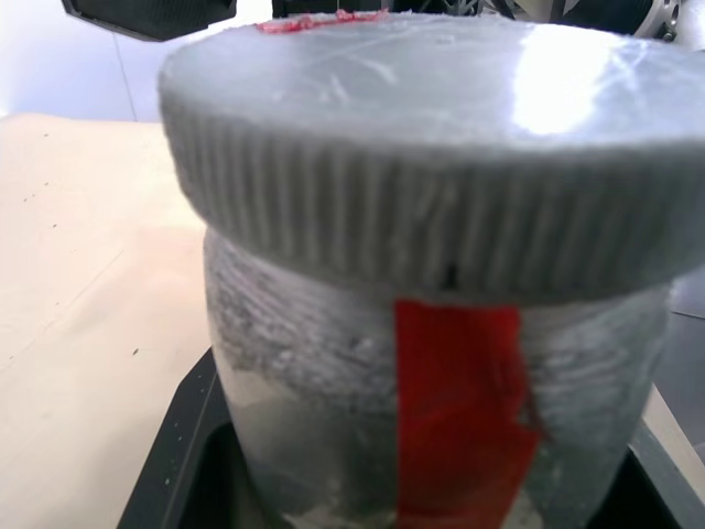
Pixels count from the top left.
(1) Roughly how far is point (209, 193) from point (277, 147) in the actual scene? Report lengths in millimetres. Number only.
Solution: 14
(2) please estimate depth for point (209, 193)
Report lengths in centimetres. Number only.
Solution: 5.5
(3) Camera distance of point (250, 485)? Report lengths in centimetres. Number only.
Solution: 6.0
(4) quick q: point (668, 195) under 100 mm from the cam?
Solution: Yep
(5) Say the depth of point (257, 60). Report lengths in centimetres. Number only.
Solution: 6.4
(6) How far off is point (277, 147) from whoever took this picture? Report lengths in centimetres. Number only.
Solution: 4.6
